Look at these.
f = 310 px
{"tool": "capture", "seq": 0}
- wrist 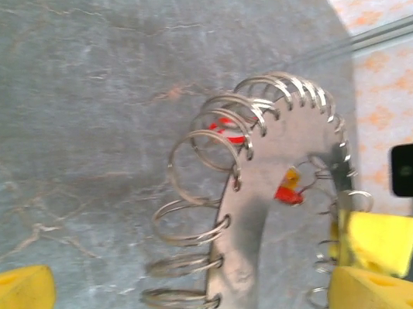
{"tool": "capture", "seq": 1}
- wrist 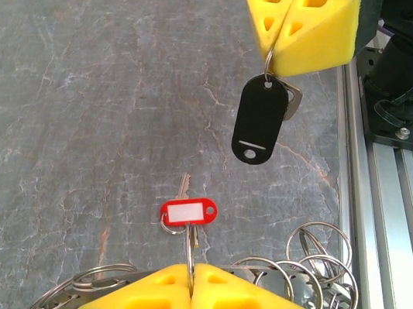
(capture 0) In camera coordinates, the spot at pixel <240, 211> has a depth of 4.2 inches.
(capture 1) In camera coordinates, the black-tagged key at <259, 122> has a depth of 5.9 inches.
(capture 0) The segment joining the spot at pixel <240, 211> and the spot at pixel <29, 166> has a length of 5.0 inches.
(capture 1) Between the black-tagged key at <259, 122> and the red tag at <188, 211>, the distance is 5.0 inches.
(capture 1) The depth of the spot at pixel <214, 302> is 2.7 inches.
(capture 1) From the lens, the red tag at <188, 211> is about 10.0 inches away.
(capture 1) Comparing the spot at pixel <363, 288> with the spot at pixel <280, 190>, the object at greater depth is the spot at pixel <280, 190>.
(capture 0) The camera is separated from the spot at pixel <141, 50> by 9.5 inches.
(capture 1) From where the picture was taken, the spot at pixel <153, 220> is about 10.2 inches away.
